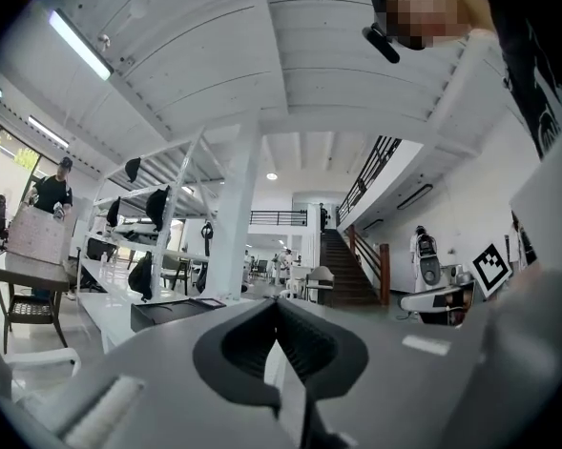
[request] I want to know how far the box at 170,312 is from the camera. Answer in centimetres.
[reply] Close to 32.4 centimetres.
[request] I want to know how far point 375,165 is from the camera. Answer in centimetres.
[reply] Close to 338.7 centimetres.
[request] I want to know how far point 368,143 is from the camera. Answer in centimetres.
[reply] Close to 467.7 centimetres.
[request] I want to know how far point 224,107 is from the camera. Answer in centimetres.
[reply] Close to 156.6 centimetres.
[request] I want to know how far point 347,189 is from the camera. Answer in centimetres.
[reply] Close to 682.3 centimetres.
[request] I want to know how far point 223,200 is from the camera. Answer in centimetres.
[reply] Close to 121.9 centimetres.
